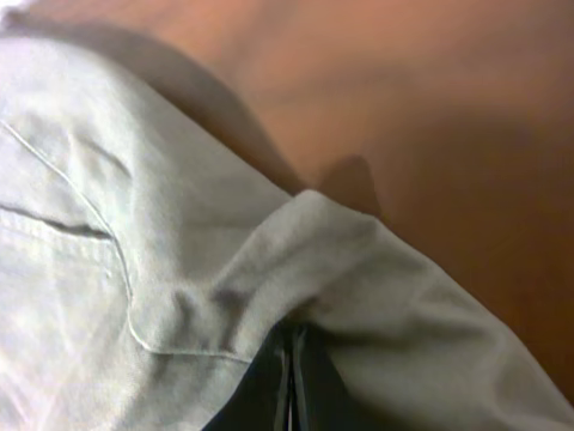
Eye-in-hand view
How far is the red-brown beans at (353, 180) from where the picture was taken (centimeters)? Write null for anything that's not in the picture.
null
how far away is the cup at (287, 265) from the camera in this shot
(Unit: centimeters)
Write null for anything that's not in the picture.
null
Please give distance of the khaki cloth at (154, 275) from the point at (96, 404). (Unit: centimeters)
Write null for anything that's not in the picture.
5.2
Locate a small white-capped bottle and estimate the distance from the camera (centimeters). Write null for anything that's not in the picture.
null
